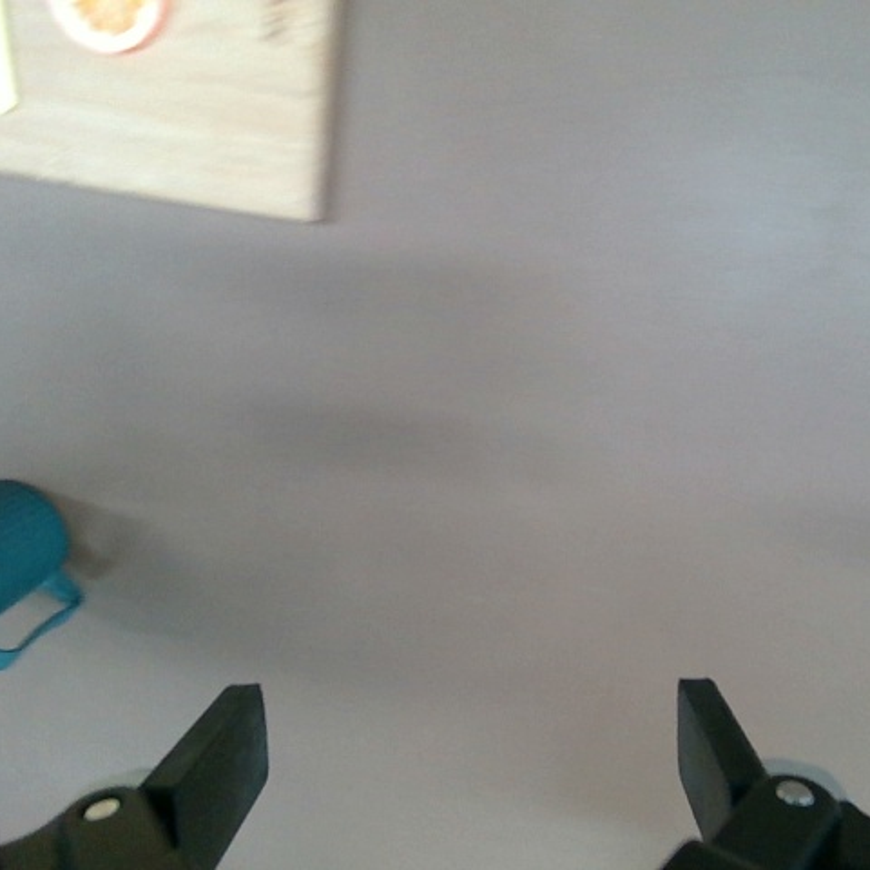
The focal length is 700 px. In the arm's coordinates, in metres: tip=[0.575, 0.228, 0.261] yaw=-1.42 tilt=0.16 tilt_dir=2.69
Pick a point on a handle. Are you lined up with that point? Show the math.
Handle: pixel (62, 588)
Spot straight below the gripper: (537, 429)
Gap right in the image ≈ -0.304 m
Gap up in the image ≈ -0.101 m
Image right, in the arm's axes = (cos(yaw), sin(yaw)) = (cos(-1.42), sin(-1.42)) = (0.150, -0.989)
Image up, in the arm's axes = (-sin(yaw), cos(yaw)) = (0.989, 0.150)
Move = gap right × image right + gap up × image up = -0.304 × (0.150, -0.989) + (-0.101) × (0.989, 0.150) = (-0.145, 0.286) m
Target = tip + move = (0.575, 0.228) + (-0.145, 0.286) = (0.430, 0.514) m
Length of the move = √((-0.145)² + 0.286²) = 0.321 m
Lined up (within 0.02 m)? 0.321 ≥ 0.02, so no
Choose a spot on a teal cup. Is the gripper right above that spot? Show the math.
Teal cup: pixel (0, 535)
Spot straight below the gripper: (537, 429)
Gap right in the image ≈ -0.306 m
Gap up in the image ≈ -0.051 m
Image right, in the arm's axes = (cos(yaw), sin(yaw)) = (cos(-1.42), sin(-1.42)) = (0.150, -0.989)
Image up, in the arm's axes = (-sin(yaw), cos(yaw)) = (0.989, 0.150)
Move = gap right × image right + gap up × image up = -0.306 × (0.150, -0.989) + (-0.051) × (0.989, 0.150) = (-0.096, 0.295) m
Target = tip + move = (0.575, 0.228) + (-0.096, 0.295) = (0.479, 0.523) m
Length of the move = √((-0.096)² + 0.295²) = 0.310 m
Lined up (within 0.02 m)? 0.310 ≥ 0.02, so no
